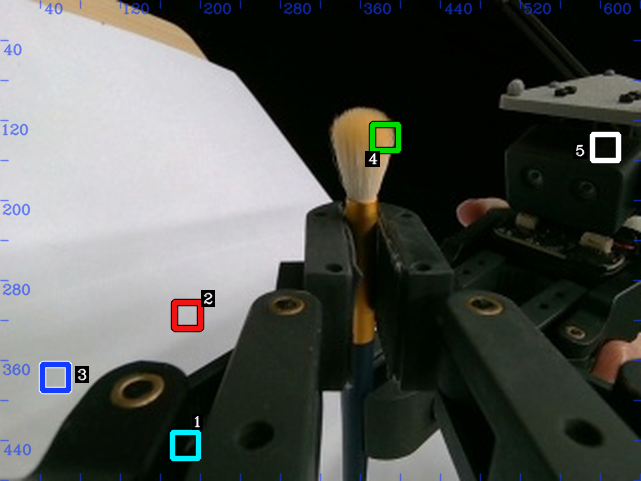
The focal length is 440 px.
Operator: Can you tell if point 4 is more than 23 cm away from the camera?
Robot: No.
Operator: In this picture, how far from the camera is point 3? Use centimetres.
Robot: Approximately 18.2 cm.
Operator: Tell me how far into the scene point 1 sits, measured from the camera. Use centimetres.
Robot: Approximately 5.7 cm.
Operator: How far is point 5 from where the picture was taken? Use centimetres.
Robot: Approximately 15.1 cm.
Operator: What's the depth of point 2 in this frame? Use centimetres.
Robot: Approximately 25.4 cm.
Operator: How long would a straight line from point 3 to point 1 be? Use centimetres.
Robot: Approximately 15.9 cm.
